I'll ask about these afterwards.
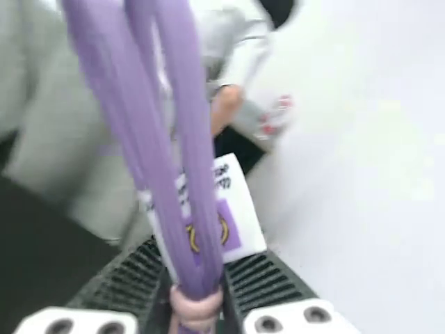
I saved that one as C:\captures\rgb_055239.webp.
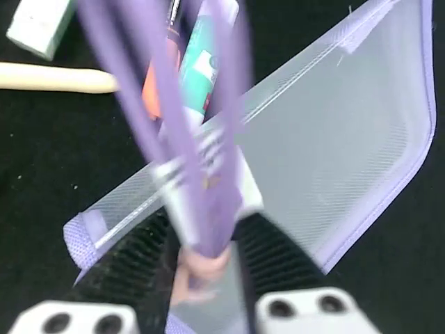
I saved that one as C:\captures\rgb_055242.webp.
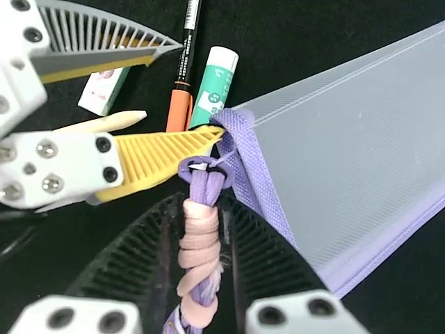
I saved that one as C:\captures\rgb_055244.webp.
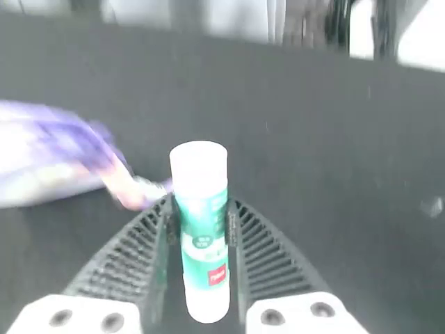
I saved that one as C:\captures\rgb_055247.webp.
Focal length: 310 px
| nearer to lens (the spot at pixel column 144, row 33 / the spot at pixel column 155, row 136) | spot at pixel column 155, row 136 |
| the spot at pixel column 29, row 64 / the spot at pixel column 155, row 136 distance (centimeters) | 20 |
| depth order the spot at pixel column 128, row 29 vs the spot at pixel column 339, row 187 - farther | spot at pixel column 128, row 29 |
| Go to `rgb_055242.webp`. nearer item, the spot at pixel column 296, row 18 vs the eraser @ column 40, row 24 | eraser @ column 40, row 24 |
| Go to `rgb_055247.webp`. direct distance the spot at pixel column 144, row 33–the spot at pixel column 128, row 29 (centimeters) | 2 |
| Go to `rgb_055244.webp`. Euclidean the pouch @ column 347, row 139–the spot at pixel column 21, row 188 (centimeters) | 21 |
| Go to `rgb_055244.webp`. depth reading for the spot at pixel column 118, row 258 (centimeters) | 9 |
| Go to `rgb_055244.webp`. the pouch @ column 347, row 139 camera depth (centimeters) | 23 |
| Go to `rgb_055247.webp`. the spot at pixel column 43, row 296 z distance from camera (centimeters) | 29 |
